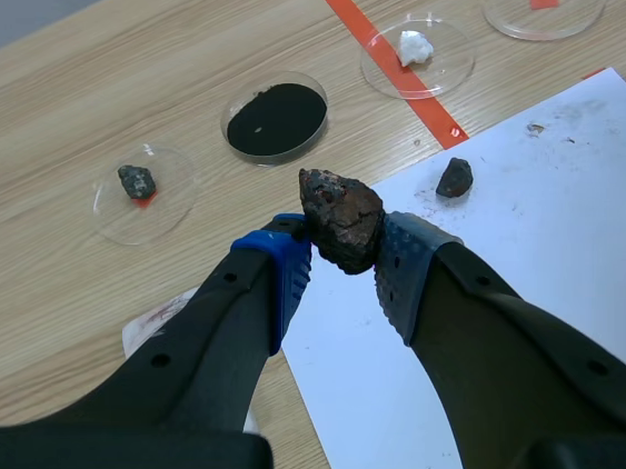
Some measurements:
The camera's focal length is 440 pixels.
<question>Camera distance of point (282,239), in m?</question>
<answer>0.12 m.</answer>
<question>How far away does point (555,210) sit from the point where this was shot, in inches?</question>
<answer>11 in.</answer>
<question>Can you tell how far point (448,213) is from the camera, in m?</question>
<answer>0.29 m.</answer>
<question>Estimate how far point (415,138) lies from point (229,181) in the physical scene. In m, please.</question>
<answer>0.14 m.</answer>
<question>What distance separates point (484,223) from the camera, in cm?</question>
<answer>28 cm.</answer>
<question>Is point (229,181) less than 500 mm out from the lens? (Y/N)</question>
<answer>Y.</answer>
